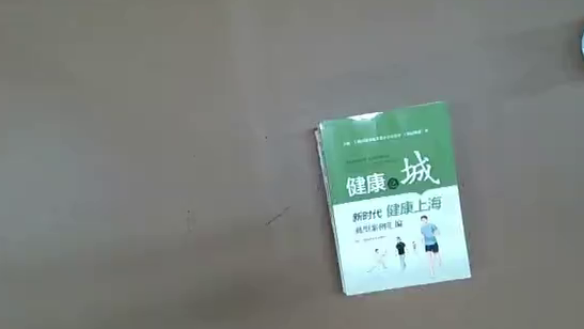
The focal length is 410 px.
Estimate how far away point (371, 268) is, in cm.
56.7
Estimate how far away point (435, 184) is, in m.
0.558
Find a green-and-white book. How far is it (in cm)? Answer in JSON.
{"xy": [392, 196], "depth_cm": 55.8}
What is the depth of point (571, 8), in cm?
58.5
